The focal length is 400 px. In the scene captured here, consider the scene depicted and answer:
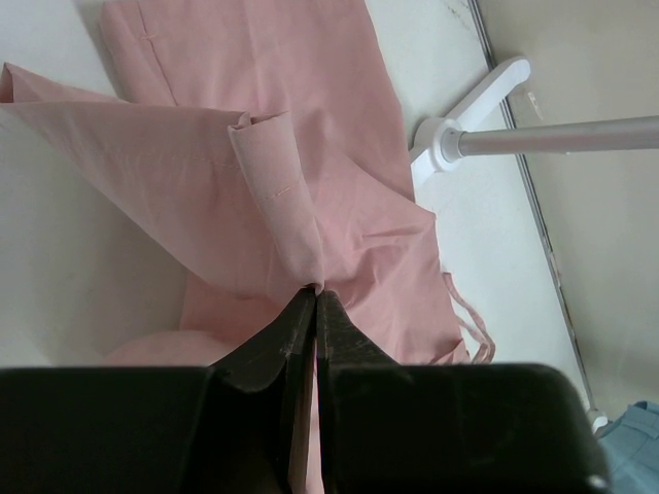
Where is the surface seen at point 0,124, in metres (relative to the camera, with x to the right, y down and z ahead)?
(-0.192, -0.075, 0.231)

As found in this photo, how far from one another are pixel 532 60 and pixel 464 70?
0.091 m

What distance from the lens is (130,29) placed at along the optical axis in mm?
261

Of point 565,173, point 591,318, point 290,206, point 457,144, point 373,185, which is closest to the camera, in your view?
point 290,206

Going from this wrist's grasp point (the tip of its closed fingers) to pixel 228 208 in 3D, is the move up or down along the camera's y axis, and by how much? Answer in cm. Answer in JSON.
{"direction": "up", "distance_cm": 3.6}

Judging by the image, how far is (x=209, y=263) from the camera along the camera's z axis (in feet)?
0.695

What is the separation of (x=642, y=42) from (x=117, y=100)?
1.607 ft

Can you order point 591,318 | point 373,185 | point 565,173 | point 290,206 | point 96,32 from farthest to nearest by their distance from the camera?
point 591,318 → point 565,173 → point 373,185 → point 96,32 → point 290,206

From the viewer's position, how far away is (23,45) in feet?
0.759

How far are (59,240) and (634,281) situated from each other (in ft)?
2.395

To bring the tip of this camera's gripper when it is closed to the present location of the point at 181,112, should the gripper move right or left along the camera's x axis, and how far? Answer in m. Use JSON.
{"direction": "left", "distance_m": 0.056}

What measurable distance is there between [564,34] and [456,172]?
0.615 ft

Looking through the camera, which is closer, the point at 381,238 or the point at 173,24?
the point at 173,24

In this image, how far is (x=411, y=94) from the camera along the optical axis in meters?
0.423

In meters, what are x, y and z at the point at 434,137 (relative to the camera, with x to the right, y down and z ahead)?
(0.105, -0.119, 0.416)

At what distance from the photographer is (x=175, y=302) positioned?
0.991 feet

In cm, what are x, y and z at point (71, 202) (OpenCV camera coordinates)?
(-16.7, -3.2, 25.5)

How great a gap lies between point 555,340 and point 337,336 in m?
0.741

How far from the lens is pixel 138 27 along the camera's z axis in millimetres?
264

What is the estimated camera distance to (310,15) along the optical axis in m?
0.337

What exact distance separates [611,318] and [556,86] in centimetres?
43.2

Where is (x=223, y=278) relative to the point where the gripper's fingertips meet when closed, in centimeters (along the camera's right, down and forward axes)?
(-5.2, -0.3, 6.5)

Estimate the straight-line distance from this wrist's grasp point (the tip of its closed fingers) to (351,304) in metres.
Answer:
0.207

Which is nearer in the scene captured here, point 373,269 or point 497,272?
point 373,269

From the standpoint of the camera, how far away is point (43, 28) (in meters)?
0.236

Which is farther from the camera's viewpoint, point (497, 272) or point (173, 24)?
point (497, 272)

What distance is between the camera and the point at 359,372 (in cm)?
3.4
